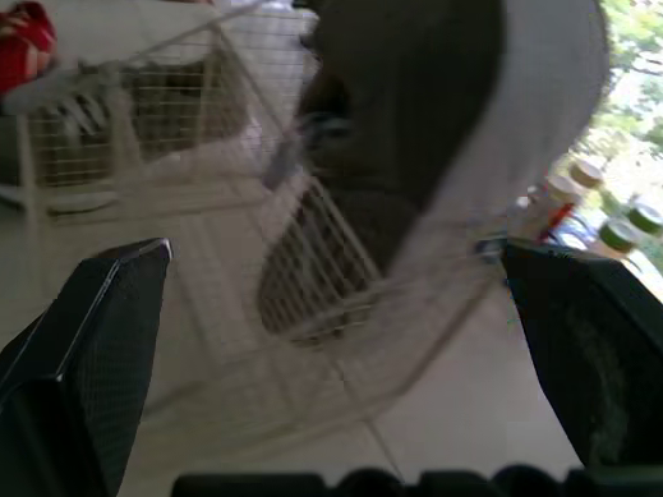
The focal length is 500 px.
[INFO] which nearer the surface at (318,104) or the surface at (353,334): surface at (318,104)
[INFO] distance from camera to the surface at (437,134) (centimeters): 19.0
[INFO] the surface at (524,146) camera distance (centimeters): 19.9
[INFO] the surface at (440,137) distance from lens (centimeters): 19.1
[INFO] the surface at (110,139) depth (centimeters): 37.5
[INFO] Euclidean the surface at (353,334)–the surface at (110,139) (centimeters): 24.6
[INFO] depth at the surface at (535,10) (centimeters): 17.8
